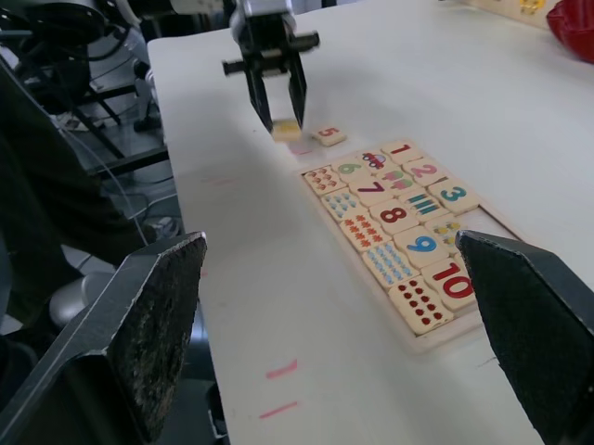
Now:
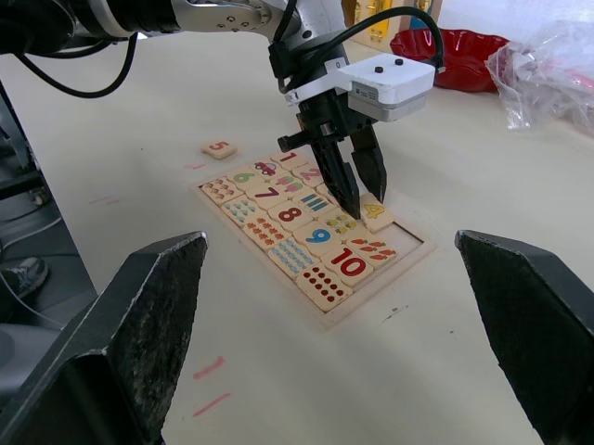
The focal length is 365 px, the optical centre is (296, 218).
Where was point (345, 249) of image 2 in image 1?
[452, 265]
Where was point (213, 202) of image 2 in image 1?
[313, 192]
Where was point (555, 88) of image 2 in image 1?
out of view
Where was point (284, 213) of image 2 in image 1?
[387, 213]
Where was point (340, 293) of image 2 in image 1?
[438, 316]
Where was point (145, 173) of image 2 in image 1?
[253, 156]
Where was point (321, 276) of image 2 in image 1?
[418, 292]
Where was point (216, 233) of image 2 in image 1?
[312, 226]
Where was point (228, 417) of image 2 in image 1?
[293, 428]
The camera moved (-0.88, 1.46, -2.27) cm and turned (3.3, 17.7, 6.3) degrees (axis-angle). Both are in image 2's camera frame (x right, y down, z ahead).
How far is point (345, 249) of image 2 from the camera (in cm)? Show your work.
Match in image 1: (452, 265)
Lens distortion: small
Corrected for the turn = (452, 265) rotated by (-3.3, -17.7, -6.3) degrees = (337, 272)
Parallax in y = 272 − 249 = 23 px
Pixels from centre = 272 − 218 = 54 px
Depth = (focal length × move down − pixels from centre × move ahead) / parallax = (365 × 1.46 − 54 × (-2.27)) / 23 = (532.9 − (-122.58)) / 23 = 655.48 / 23 = 28.5 cm
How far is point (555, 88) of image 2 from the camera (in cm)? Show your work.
Match in image 1: out of view, so can't triangulate
Estimated depth ≈ 45.9 cm
